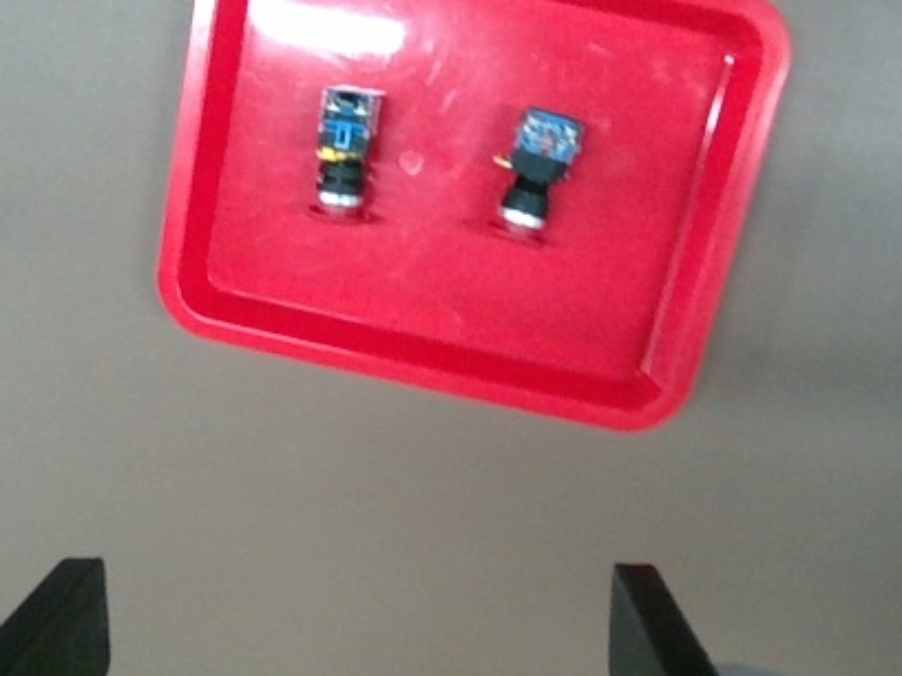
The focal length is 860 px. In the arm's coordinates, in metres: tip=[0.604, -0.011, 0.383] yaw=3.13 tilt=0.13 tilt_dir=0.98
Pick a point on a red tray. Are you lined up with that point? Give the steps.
Red tray: pixel (580, 325)
Spot straight below the gripper: (442, 268)
Error right in the picture ≈ 0.087 m
Error up in the picture ≈ -0.038 m
Picture right, in the arm's axes = (cos(yaw), sin(yaw)) = (cos(3.13), sin(3.13)) = (-1.000, 0.012)
Picture up, in the arm's axes = (-sin(yaw), cos(yaw)) = (-0.012, -1.000)
Move = error right × picture right + error up × picture up = 0.087 × (-1.000, 0.012) + (-0.038) × (-0.012, -1.000) = (-0.087, 0.039) m
Target = tip + move = (0.604, -0.011) + (-0.087, 0.039) = (0.517, 0.028) m
Distance to move = √((-0.087)² + 0.039²) = 0.095 m
Lined up (within 0.02 m)? 0.095 ≥ 0.02, so no
